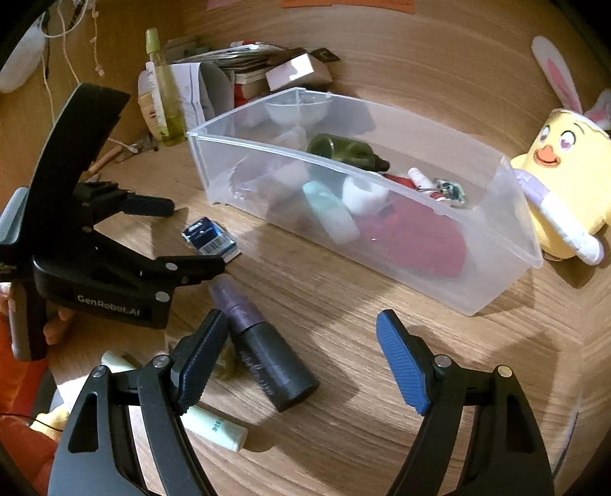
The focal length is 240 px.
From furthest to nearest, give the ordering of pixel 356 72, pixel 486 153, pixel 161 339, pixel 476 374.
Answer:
pixel 356 72, pixel 486 153, pixel 161 339, pixel 476 374

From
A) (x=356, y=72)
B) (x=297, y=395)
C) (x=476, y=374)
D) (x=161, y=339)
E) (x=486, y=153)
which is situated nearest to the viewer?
(x=476, y=374)

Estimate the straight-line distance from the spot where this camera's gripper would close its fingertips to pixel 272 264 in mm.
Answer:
55

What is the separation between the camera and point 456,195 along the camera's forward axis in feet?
0.663

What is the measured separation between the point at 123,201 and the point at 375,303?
0.707 feet

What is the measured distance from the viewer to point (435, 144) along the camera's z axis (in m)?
0.199

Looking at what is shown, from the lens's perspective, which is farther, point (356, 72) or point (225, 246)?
point (356, 72)

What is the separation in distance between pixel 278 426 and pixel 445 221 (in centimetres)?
13.7

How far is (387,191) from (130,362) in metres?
0.193

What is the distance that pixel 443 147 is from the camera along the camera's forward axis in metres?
0.197

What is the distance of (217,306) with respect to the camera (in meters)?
0.134

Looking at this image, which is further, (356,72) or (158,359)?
(356,72)

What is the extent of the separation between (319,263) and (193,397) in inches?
4.93

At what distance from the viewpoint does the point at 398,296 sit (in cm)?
15.1

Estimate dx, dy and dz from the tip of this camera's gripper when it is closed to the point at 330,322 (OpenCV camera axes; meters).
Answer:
(0.017, 0.007, 0.012)

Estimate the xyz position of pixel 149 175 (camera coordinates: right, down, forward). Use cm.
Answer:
(-21.5, -10.9, 26.9)

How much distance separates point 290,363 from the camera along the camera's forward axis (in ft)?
0.334

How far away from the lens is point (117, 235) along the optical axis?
19.6 cm

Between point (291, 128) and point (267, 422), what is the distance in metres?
0.297

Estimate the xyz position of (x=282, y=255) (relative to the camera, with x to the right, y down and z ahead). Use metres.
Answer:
(-0.014, 0.002, 0.176)

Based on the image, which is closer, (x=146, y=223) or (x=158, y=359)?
(x=158, y=359)

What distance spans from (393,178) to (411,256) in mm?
128

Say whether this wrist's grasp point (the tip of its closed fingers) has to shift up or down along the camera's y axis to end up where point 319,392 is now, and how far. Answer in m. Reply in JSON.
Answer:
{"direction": "down", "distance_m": 0.041}

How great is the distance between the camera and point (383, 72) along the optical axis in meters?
0.250

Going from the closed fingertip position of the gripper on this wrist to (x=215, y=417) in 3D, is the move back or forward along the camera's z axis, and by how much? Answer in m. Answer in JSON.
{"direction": "back", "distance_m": 0.036}

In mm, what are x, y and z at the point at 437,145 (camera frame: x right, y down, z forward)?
(143, -113, 200)

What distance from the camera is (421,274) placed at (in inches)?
5.47
